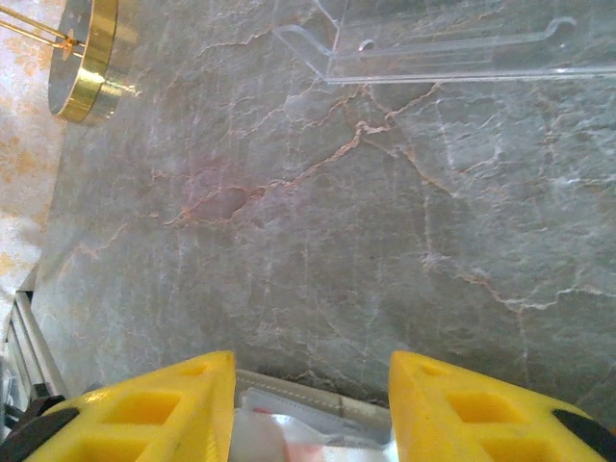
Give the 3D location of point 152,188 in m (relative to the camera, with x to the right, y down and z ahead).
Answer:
(-0.107, -0.027, 0.252)

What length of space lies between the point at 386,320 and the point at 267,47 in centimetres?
13.9

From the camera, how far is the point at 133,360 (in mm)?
242

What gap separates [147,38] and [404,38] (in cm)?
24.6

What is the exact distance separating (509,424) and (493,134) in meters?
0.074

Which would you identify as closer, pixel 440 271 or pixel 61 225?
pixel 440 271

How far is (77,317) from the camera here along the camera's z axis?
33.0 centimetres

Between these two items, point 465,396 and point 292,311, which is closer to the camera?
point 465,396

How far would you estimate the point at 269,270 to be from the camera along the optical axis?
0.524ft

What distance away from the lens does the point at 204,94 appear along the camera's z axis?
21.7 centimetres

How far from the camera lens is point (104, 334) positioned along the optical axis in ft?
0.925

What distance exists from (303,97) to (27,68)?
1.650 ft

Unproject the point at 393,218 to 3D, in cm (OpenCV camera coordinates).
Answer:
(2.6, -0.3, 12.1)

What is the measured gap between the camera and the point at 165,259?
0.227 metres

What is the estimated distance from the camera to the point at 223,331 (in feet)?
0.582

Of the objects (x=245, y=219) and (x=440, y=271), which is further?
(x=245, y=219)

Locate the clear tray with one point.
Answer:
[444,66]

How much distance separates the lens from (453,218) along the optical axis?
10.8 centimetres
